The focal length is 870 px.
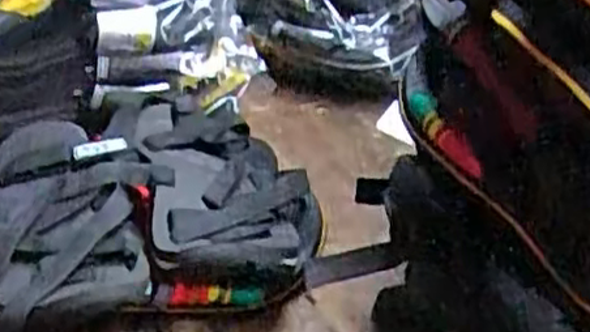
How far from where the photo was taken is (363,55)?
32.95 inches

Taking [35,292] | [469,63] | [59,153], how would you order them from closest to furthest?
[469,63], [35,292], [59,153]

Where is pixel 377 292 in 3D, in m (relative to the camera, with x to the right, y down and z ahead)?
(0.056, 0.086, 0.622)

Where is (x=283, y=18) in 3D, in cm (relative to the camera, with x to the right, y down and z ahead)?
(-1.1, -14.4, 84.6)

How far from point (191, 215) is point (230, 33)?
0.742ft

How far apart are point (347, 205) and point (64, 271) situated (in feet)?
0.881

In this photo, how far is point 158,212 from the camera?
1.969 feet

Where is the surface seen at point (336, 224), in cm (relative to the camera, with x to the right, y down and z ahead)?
(3.4, 4.9, 75.4)

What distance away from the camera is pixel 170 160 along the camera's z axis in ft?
2.178

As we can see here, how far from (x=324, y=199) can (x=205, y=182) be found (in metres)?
0.138

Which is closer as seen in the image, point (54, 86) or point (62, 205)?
point (62, 205)

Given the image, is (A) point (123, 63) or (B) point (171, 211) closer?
(B) point (171, 211)

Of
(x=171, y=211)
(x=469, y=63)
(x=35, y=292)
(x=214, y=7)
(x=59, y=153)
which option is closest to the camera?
(x=469, y=63)

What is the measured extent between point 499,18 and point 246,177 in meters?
0.280

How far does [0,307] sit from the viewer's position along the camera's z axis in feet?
1.758

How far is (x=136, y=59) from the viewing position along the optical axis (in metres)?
0.730

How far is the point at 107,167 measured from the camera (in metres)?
0.629

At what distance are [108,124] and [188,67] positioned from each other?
92mm

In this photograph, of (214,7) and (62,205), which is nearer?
(62,205)

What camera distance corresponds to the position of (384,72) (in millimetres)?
839

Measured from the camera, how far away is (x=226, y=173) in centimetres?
65.1

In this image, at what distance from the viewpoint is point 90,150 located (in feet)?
2.142

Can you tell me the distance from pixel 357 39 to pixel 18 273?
408 mm
